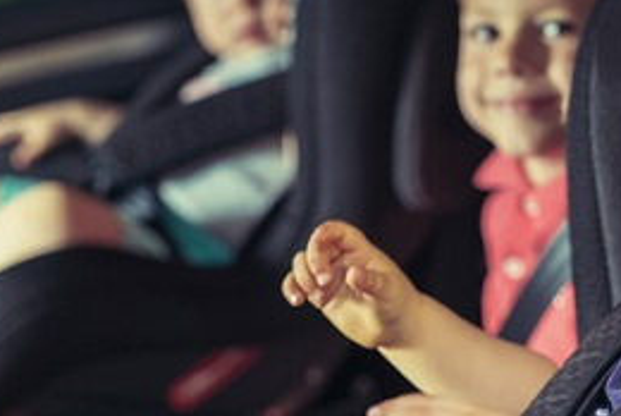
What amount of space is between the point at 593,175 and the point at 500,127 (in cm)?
60

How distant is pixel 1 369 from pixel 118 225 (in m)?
0.32

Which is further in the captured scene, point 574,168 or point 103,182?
point 103,182

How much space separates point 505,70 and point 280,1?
2.65 feet

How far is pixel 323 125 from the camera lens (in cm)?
289

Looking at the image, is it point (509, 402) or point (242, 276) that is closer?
point (509, 402)

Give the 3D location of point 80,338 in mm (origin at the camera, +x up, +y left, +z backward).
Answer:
(-150, 264, -2820)

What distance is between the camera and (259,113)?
3.15 meters

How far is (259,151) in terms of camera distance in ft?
10.4

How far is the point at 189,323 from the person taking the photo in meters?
2.88

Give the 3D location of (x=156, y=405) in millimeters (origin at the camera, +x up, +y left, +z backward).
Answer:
(-233, 182, -2892)

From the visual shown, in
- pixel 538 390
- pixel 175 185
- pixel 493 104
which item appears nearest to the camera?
pixel 538 390

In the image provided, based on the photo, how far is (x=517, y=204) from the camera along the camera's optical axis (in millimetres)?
2669

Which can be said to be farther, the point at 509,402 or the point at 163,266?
the point at 163,266

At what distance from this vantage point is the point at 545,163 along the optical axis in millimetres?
2644

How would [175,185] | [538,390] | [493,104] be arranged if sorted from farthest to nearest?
[175,185], [493,104], [538,390]

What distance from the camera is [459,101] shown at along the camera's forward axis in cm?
286

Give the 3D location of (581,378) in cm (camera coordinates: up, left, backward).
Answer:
(-12, -20, -176)

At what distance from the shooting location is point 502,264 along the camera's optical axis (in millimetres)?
2605

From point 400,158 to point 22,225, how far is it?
49 centimetres

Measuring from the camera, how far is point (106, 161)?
10.6 ft

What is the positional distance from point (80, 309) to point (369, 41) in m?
0.46

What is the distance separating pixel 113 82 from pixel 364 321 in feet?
6.39
